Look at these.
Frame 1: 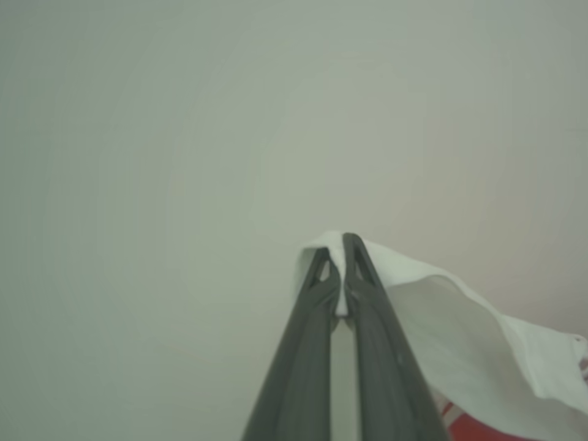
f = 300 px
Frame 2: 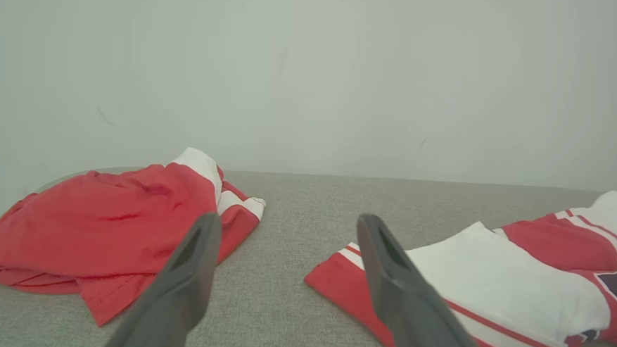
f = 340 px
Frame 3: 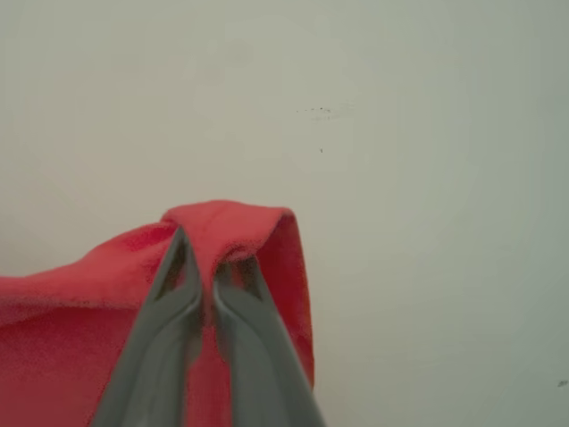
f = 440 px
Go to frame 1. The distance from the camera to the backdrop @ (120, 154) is 28 centimetres.
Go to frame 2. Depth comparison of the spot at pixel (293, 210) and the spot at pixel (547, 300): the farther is the spot at pixel (293, 210).
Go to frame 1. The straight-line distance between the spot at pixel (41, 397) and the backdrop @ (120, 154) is 22 centimetres.
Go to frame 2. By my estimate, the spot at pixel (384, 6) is 58 centimetres from the camera.
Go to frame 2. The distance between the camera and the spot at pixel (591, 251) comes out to 28 centimetres.
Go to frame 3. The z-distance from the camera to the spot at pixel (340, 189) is 31 centimetres.
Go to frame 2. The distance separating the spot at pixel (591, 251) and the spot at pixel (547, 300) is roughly 11 centimetres.
